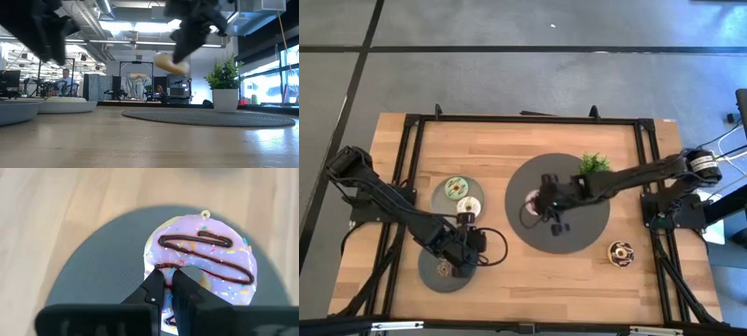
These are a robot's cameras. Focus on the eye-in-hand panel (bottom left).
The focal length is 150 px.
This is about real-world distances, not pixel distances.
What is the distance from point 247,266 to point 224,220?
0.533ft

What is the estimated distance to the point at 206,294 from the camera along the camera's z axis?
0.217 ft

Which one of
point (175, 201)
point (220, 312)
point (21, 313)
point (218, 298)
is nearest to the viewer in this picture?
point (220, 312)

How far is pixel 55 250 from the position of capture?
0.655ft

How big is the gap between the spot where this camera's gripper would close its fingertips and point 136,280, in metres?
0.10

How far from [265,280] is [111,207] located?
262 millimetres

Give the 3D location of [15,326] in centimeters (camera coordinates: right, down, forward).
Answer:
(-15.6, 8.8, 17.6)

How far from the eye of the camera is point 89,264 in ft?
0.62

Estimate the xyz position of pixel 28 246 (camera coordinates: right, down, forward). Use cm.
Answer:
(-15.5, -0.7, 19.4)

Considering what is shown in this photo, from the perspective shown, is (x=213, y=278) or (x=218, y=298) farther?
(x=213, y=278)

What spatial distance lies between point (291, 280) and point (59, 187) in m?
0.39

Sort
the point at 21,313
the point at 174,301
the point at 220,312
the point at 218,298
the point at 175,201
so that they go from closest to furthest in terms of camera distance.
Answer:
the point at 220,312 → the point at 218,298 → the point at 174,301 → the point at 21,313 → the point at 175,201

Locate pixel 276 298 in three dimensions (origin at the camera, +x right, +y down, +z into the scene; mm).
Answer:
(197, 72, 233)

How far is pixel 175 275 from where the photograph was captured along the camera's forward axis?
0.298ft

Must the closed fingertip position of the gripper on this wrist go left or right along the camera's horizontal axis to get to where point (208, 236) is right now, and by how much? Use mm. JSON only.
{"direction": "right", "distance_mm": 30}

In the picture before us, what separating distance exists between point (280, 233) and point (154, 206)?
0.23 meters

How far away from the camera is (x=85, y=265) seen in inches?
7.37

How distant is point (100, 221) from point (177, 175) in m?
0.14

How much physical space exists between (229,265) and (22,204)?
255 millimetres

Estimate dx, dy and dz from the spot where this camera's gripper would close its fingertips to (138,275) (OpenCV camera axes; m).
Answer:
(-0.025, 0.013, 0.091)

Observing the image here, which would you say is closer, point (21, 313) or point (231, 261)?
point (231, 261)

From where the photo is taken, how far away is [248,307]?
0.04m

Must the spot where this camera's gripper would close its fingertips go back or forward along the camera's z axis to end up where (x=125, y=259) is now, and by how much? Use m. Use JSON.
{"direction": "forward", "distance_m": 0.093}

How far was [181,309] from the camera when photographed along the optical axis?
0.08 metres

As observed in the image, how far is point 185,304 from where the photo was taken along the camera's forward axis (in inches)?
2.73

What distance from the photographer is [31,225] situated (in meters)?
0.20

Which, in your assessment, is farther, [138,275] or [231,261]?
[138,275]
